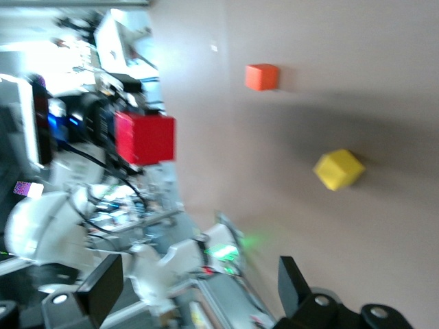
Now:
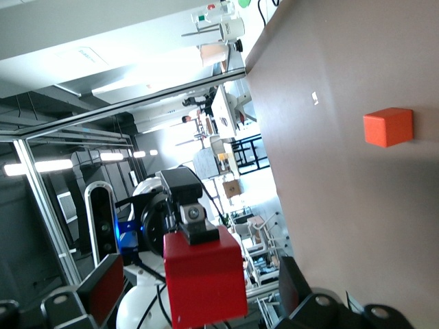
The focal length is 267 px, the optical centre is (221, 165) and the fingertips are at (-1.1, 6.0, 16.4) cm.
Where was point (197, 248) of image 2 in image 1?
[150, 116]
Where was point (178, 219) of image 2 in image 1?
[127, 105]
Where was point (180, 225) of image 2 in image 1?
[128, 109]
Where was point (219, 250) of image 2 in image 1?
[162, 119]
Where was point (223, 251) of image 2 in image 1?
[164, 119]
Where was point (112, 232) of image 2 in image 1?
[47, 121]
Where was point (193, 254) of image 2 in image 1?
[148, 119]
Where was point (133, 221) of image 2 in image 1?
[64, 117]
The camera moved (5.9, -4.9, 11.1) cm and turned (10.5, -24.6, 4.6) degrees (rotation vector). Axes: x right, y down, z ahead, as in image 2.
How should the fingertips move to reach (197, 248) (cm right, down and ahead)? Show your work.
In image 1: (150, 116)
Lens distortion: small
Corrected for the turn = (150, 116) rotated by (-10.5, 24.6, -4.6) degrees = (265, 168)
Parallax in y = 168 - 248 = -80 px
Pixels from centre = 168 - 165 = 3 px
Depth = (focal length * move down - pixels from centre * move ahead) / parallax = (267 * (-4.9) - 3 * 11.1) / (-80) = (-1308.3 - 33.3) / (-80) = -1341.6 / (-80) = 16.8 cm
Right of the camera = (x - centre x) * depth / focal length = (197 - 221) * 16.8 / 267 = -1.5 cm
Down from the camera = (y - centre y) * depth / focal length = (248 - 165) * 16.8 / 267 = 5.2 cm
From the fingertips = (right, down, depth) - fingertips = (-1.5, 5.2, 16.8) - (-1.1, 6.0, 16.4) = (-0.4, -0.8, 0.4) cm
Between the fingers? maybe
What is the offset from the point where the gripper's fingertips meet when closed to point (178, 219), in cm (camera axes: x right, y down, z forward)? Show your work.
In image 1: (127, 105)
Lens distortion: small
Corrected for the turn = (127, 105) rotated by (-10.5, 24.6, -4.6) degrees = (244, 160)
Parallax in x = 244 - 178 = 66 px
Pixels from centre = 244 - 221 = 23 px
Depth = (focal length * move right - pixels from centre * move ahead) / parallax = (267 * 5.9 - 23 * 11.1) / 66 = (1575.3 - 255.3) / 66 = 1320 / 66 = 20.0 cm
Right of the camera = (x - centre x) * depth / focal length = (178 - 221) * 20.0 / 267 = -3.2 cm
Down from the camera = (y - centre y) * depth / focal length = (219 - 165) * 20.0 / 267 = 4.0 cm
From the fingertips = (right, down, depth) - fingertips = (-3.2, 4.0, 20.0) - (-1.1, 6.0, 16.4) = (-2.1, -2.0, 3.6) cm
Between the fingers? no
